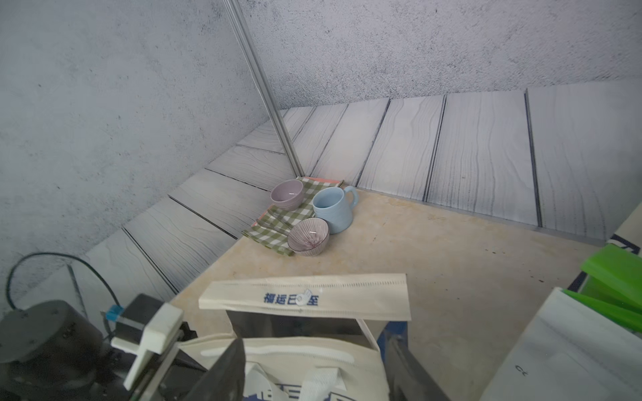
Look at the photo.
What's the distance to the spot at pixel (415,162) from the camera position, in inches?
21.8 in.
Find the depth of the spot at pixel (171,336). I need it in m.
0.211 m.
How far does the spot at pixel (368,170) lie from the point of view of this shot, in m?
0.667 m.
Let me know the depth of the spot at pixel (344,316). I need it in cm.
15.8 cm.
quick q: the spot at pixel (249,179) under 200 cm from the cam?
Yes.
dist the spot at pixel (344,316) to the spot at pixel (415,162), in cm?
49.1 cm.
